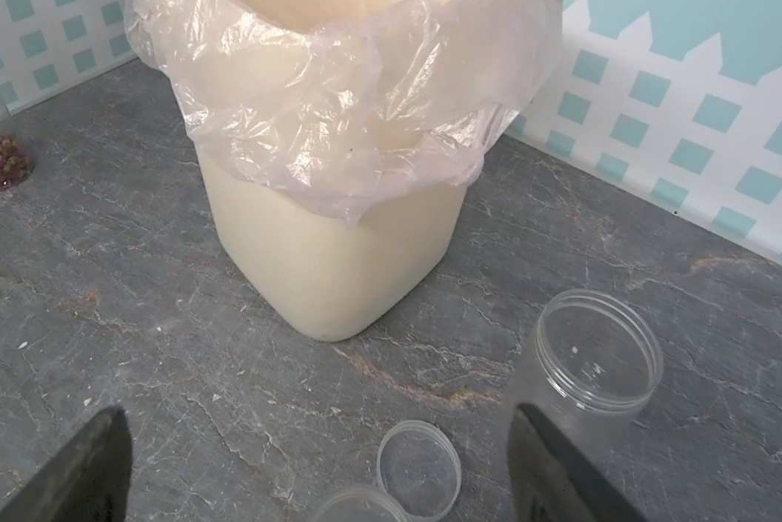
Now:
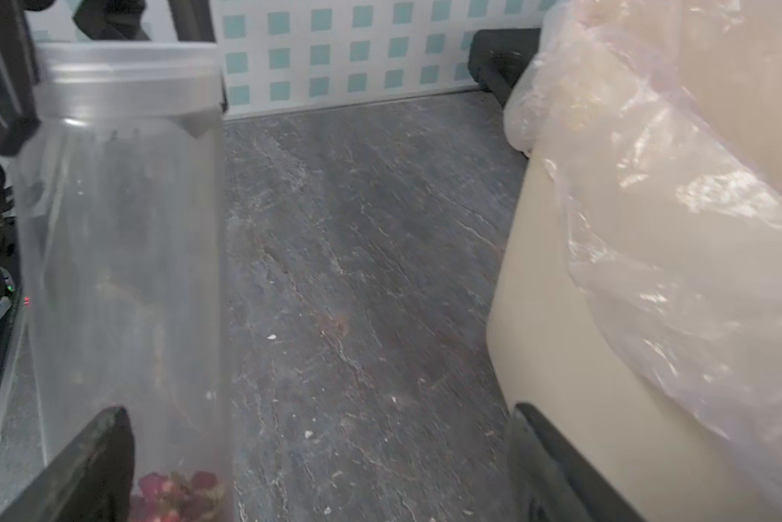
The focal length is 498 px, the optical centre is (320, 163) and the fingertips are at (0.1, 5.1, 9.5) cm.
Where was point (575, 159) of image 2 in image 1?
[172, 55]
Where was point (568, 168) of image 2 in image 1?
[171, 64]
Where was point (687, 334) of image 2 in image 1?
[252, 137]
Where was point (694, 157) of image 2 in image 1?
[222, 18]
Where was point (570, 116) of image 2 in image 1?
[160, 24]
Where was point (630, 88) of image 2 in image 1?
out of view
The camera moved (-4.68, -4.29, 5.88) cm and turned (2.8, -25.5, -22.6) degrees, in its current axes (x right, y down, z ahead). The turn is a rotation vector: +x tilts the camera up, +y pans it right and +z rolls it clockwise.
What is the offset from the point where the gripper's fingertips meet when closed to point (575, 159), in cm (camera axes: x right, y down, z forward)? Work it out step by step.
Match in image 1: (172, 55)
Lens distortion: small
With the camera's turn undone = (172, 55) rotated by (-2.8, 25.5, 22.6) degrees = (440, 77)
Shift in x = 440 - 575 = -135 px
Pixels from centre = 440 - 320 = 120 px
Depth = (focal length * move right - pixels from centre * move ahead) / shift = (498 * (-4.68) - 120 * 5.88) / (-135) = (-2330.64 - 705.6) / (-135) = -3036.24 / (-135) = 22.5 cm
Right of the camera = (x - centre x) * depth / focal length = (575 - 320) * 22.5 / 498 = 11.5 cm
Down from the camera = (y - centre y) * depth / focal length = (159 - 163) * 22.5 / 498 = -0.2 cm
Offset = (right, down, depth) - fingertips = (11.5, -0.2, 22.5) - (0.1, 5.1, 9.5) = (11.4, -5.3, 13.0) cm
Between the fingers? no
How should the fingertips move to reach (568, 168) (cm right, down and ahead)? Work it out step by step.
Match in image 1: (171, 64)
Lens distortion: small
With the camera's turn undone = (171, 64) rotated by (-2.8, 25.5, 22.6) degrees = (436, 85)
Shift in x = 436 - 568 = -132 px
Pixels from centre = 436 - 320 = 116 px
Depth = (focal length * move right - pixels from centre * move ahead) / shift = (498 * (-4.68) - 116 * 5.88) / (-132) = (-2330.64 - 682.08) / (-132) = -3012.72 / (-132) = 22.8 cm
Right of the camera = (x - centre x) * depth / focal length = (568 - 320) * 22.8 / 498 = 11.4 cm
Down from the camera = (y - centre y) * depth / focal length = (168 - 163) * 22.8 / 498 = 0.2 cm
Offset = (right, down, depth) - fingertips = (11.4, 0.2, 22.8) - (0.1, 5.1, 9.5) = (11.3, -4.9, 13.3) cm
Between the fingers? no
